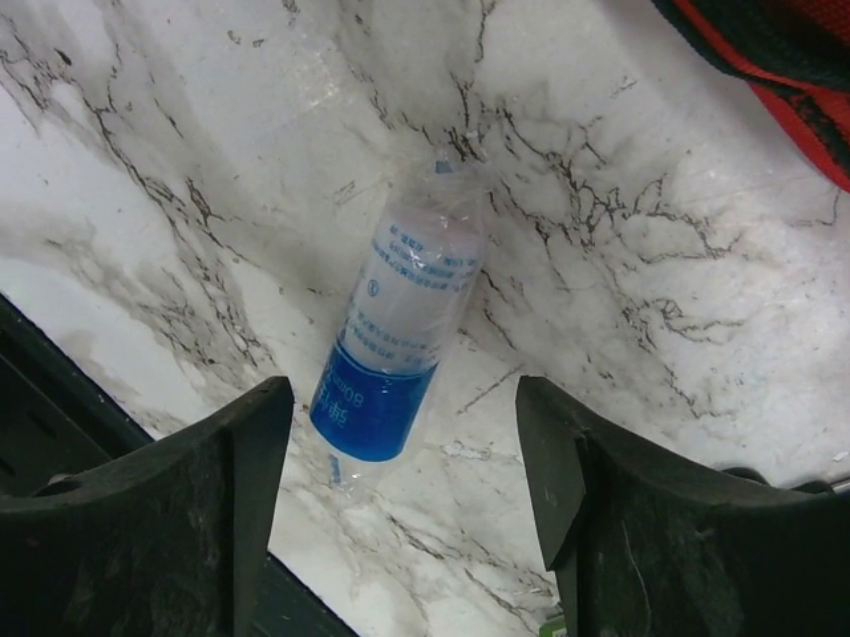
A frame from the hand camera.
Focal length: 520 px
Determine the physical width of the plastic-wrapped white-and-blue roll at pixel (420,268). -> 3.1 cm
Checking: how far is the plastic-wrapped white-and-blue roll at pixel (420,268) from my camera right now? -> 13.7 cm
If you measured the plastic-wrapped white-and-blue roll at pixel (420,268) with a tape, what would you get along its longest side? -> 11.7 cm
